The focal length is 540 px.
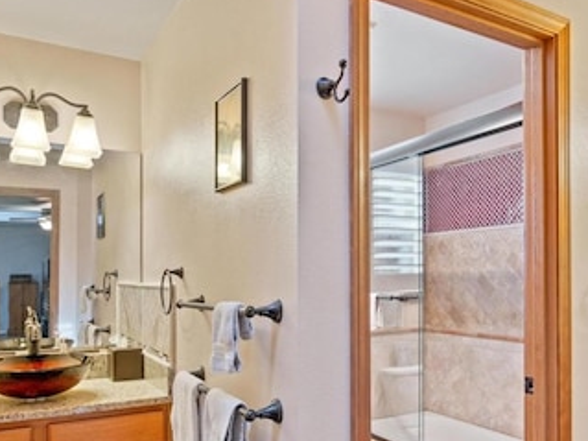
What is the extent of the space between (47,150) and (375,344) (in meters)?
2.33

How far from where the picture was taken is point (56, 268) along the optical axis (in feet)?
8.72

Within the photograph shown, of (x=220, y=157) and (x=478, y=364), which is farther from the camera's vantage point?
(x=478, y=364)

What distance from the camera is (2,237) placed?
8.42 ft

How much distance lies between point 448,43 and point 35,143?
2.00 metres

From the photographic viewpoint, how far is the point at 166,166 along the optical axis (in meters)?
2.43

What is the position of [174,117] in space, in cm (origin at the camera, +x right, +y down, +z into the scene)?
(-49, -42, 235)

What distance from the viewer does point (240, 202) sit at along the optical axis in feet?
5.53

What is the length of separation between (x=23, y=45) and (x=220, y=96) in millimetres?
1333

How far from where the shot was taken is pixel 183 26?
7.44 ft

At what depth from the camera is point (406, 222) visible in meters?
3.89

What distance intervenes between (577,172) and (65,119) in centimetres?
228

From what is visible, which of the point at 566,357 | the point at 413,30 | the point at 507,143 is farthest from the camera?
the point at 507,143

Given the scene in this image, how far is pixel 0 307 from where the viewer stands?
2.53m

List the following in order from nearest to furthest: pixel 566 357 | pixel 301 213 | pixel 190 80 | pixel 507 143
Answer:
pixel 301 213 → pixel 566 357 → pixel 190 80 → pixel 507 143

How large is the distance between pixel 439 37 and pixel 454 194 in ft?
4.21

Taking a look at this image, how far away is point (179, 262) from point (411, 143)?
6.22 feet

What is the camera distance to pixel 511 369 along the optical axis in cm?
319

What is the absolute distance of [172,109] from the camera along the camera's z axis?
7.80 ft

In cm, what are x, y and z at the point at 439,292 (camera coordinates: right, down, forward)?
(105, 52, 375)

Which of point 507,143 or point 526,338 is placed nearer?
point 526,338

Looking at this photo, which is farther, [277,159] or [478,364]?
[478,364]

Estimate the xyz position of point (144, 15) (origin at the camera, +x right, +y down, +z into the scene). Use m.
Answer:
(-0.62, -0.85, 2.44)
